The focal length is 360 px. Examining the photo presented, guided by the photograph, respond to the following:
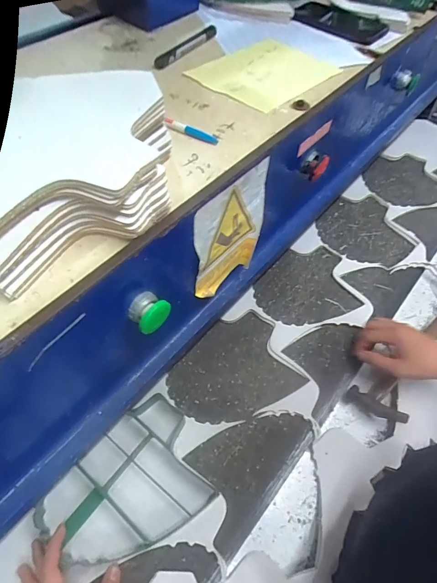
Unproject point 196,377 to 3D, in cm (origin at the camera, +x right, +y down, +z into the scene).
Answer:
(-3.6, 14.1, 58.6)

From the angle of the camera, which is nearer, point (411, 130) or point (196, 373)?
point (196, 373)

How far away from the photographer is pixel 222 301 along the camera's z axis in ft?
1.709

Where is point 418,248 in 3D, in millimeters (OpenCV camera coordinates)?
(421, -91, 751)

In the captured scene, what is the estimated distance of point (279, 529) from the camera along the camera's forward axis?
49.5 cm

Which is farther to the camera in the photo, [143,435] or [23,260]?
[143,435]

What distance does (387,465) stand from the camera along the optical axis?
0.524m

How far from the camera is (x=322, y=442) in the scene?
55.7cm

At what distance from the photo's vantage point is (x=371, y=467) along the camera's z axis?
526 millimetres

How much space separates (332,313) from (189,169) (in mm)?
405

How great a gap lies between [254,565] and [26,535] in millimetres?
297

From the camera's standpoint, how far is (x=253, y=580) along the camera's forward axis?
0.455 meters

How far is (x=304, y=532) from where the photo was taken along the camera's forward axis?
1.620 ft

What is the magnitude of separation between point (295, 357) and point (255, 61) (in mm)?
473

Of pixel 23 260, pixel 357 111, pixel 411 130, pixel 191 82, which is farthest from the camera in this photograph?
pixel 411 130

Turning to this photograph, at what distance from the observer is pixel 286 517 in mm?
504

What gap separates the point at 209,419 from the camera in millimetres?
549

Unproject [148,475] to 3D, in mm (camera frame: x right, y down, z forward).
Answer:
(-97, 254, 493)

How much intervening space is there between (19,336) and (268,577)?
1.448 feet

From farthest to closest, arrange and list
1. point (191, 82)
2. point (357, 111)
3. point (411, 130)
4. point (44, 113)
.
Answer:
point (411, 130) > point (357, 111) > point (191, 82) > point (44, 113)

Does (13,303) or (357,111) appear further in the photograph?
(357,111)

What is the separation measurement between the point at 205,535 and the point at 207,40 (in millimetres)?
711

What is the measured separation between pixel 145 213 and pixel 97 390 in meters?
0.238
